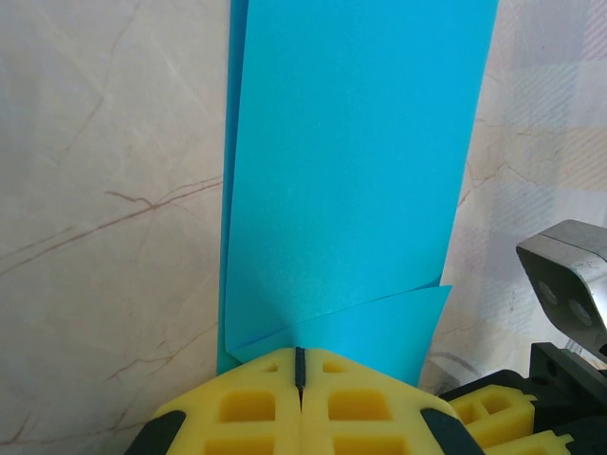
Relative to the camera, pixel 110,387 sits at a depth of 6.3 centimeters.
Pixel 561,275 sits 12.7 centimeters from the camera.
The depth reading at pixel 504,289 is 21.7 centimeters.
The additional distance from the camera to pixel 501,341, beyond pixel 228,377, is 16.0 centimeters.
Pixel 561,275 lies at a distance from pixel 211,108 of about 12.8 centimeters.
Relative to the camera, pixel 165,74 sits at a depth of 5.9 centimeters.
